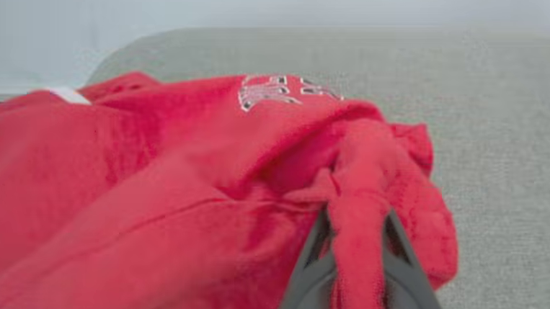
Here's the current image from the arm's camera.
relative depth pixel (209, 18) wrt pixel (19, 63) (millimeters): -153
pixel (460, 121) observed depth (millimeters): 236
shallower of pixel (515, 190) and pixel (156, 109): pixel (156, 109)
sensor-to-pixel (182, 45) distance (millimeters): 339
